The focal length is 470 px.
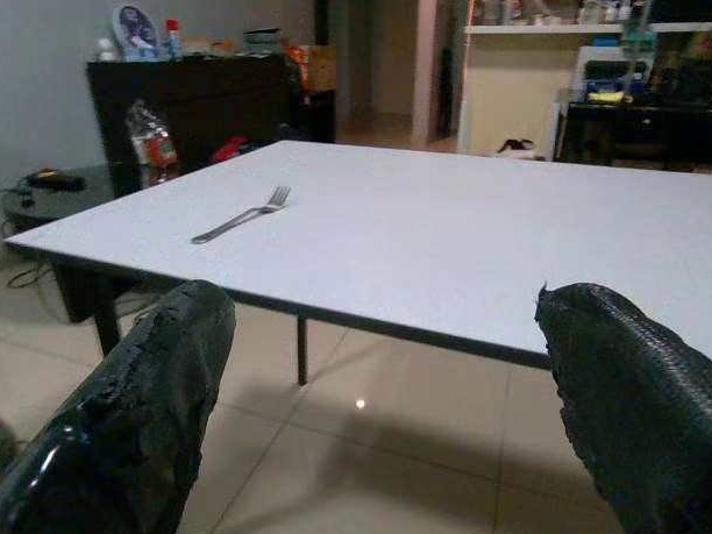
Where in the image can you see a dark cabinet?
(204,95)

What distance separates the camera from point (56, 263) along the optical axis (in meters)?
0.547

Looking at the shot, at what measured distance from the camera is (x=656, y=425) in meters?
0.066

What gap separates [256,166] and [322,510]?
2.208 ft

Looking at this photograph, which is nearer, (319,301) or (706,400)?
(706,400)

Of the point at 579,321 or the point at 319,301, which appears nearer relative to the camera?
the point at 579,321

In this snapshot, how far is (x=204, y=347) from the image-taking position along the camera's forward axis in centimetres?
8.6

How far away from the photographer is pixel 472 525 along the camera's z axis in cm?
88.9

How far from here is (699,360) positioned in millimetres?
69

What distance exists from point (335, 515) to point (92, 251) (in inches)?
26.55

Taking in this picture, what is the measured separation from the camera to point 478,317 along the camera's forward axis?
42.1cm

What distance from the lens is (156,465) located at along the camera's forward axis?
0.065m

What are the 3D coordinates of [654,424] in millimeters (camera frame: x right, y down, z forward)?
(42, 22, 67)

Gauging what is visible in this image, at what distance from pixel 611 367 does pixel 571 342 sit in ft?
0.042

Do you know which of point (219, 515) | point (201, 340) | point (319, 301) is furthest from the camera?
point (219, 515)

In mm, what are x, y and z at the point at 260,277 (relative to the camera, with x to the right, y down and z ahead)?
(-101, 11, 495)

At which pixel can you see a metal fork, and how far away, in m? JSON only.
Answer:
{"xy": [241, 216], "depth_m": 0.626}

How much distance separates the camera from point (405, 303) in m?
0.446

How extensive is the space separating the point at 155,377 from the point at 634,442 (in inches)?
2.85
